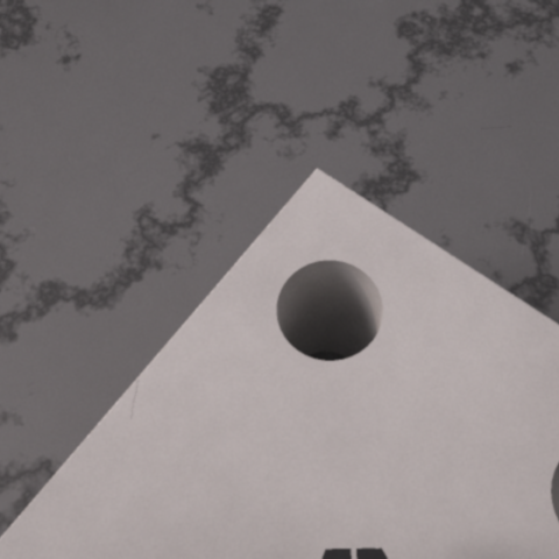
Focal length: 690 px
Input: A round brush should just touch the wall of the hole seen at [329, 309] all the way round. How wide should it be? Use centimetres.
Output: ~2.3 centimeters
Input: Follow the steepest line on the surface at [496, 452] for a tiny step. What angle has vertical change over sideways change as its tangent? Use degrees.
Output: ~0°
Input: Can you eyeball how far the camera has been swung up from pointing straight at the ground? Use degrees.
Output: ~22°
